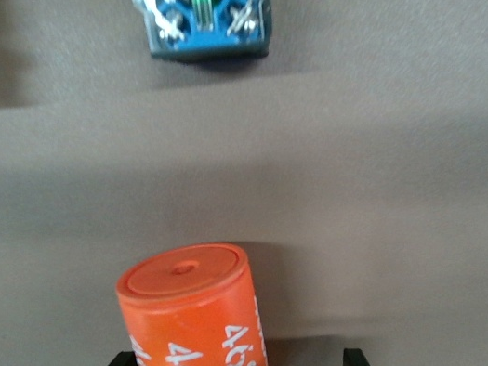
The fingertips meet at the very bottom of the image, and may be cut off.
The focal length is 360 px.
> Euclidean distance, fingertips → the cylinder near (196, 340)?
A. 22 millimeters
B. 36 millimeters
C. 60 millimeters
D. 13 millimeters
C. 60 millimeters
